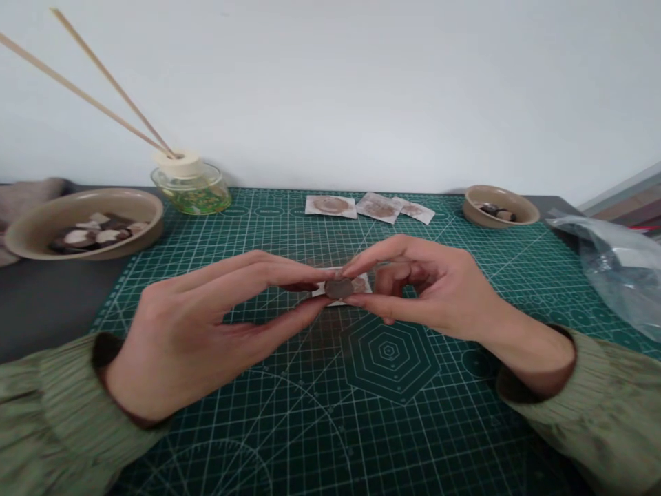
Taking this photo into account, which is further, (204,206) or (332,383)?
(204,206)

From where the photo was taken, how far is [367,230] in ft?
0.97

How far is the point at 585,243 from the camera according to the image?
12.64 inches

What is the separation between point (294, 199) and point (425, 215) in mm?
204

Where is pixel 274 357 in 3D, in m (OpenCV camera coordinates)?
(-0.047, 0.123, 0.183)

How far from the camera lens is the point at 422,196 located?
0.37 metres

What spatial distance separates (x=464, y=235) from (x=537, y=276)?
114mm

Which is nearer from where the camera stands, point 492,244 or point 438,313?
point 438,313

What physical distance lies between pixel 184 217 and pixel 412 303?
29.3cm

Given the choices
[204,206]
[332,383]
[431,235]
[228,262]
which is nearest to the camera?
[228,262]

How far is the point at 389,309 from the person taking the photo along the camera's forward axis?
146 millimetres

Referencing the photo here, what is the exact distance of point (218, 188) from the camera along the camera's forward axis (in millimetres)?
266

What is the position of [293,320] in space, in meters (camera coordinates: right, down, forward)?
(-0.024, 0.063, 0.141)

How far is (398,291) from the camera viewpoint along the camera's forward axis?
0.620ft

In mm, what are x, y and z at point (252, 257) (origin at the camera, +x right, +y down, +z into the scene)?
(-48, 8, 135)

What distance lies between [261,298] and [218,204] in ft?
0.55

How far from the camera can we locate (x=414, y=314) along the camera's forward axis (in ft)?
0.47

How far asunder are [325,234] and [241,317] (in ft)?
0.51

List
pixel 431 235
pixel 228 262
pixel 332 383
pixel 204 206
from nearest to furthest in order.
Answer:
pixel 228 262 → pixel 332 383 → pixel 204 206 → pixel 431 235

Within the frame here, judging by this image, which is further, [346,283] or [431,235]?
[431,235]

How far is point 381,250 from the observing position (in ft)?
0.48

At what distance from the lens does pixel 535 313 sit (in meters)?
0.23

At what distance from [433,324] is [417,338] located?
0.08 meters
